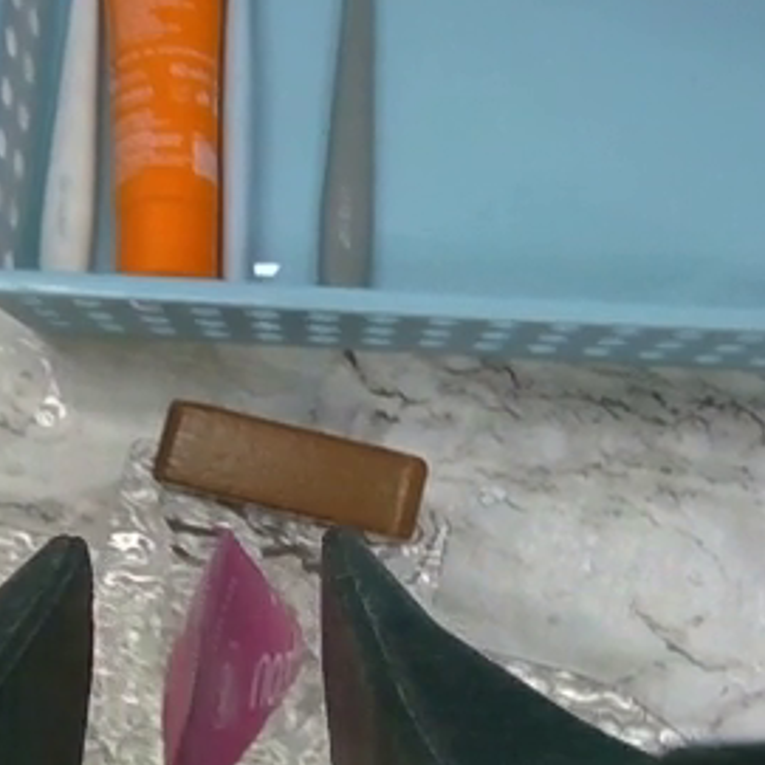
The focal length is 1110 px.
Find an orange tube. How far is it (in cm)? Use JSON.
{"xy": [165, 18], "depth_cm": 31.8}
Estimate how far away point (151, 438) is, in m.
0.324
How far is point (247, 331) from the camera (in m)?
0.300
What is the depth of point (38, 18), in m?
0.324
